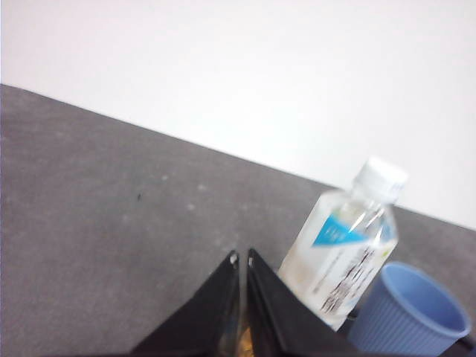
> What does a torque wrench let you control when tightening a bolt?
How tightly it's turned
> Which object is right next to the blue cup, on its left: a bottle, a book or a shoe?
Bottle
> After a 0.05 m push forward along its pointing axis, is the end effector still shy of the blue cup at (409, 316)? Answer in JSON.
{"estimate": true}
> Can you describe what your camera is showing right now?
A dark gripper reaches in from the bottom of the view, near a few objects on a dark grey surface with a plain white background behind it.
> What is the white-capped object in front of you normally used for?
Holding liquid
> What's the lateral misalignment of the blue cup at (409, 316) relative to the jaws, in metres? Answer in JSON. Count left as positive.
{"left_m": -0.138}
